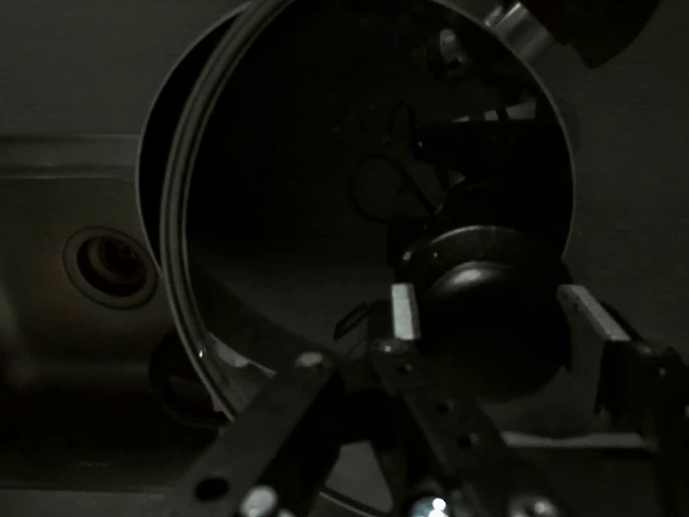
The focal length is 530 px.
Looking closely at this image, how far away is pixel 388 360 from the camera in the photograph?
0.12 metres

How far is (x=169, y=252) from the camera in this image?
0.22 m

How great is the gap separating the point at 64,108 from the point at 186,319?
255 mm

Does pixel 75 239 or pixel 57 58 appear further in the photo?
pixel 75 239

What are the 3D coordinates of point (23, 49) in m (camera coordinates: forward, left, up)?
(0.382, 0.218, 0.143)

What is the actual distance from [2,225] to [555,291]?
28.77 inches

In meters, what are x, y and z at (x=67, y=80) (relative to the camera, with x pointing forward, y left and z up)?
(0.388, 0.193, 0.124)

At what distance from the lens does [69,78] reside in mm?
387

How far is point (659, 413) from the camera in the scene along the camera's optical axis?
3.63 inches

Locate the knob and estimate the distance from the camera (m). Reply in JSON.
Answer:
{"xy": [485, 352], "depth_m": 0.160}

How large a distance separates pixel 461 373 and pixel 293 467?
78 millimetres

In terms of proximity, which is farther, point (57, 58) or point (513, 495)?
point (57, 58)

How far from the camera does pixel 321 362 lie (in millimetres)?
118

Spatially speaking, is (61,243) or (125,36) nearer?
(125,36)

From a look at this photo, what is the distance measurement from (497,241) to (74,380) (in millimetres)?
761

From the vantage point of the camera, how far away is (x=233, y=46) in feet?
0.65

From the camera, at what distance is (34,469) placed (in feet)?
2.23

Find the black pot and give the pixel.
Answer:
[151,162]

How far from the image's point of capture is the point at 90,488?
65.0 centimetres
